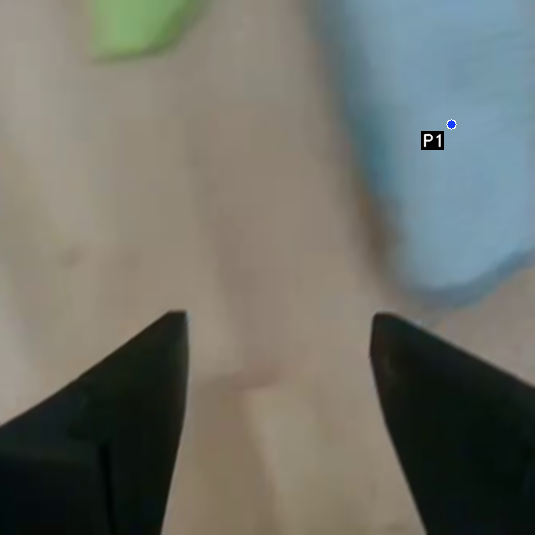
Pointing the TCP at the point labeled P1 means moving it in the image up.
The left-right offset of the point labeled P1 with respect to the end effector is 3.1 inches right.
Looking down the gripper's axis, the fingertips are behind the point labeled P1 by 5.3 inches.
